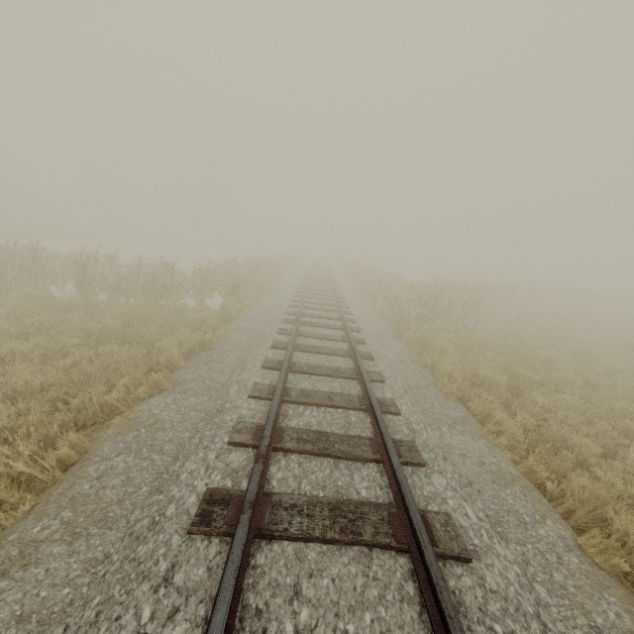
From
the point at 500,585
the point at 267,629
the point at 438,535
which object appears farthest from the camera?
the point at 438,535

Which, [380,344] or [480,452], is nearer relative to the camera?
[480,452]

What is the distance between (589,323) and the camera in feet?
67.9

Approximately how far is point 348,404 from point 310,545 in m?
2.57

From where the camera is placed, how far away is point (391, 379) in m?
6.63

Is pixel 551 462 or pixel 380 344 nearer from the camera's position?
pixel 551 462

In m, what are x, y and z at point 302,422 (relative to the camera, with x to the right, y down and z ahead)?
(-0.21, 1.54, 4.63)

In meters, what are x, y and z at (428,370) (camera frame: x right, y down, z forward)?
(2.89, 1.40, 8.23)

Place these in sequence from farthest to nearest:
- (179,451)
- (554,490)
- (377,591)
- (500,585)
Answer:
(554,490)
(179,451)
(500,585)
(377,591)

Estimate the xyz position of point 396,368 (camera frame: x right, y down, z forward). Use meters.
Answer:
(1.95, 1.25, 7.75)

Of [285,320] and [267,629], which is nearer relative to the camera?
[267,629]

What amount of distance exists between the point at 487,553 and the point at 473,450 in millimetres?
1971

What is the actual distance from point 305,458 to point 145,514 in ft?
5.69

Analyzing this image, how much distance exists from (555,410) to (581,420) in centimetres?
49

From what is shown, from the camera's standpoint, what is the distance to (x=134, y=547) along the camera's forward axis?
2.63m

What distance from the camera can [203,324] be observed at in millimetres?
9898

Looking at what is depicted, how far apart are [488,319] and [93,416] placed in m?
17.9

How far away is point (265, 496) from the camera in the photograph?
3160mm

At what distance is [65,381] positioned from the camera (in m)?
5.79

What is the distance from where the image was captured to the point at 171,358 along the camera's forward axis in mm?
6652
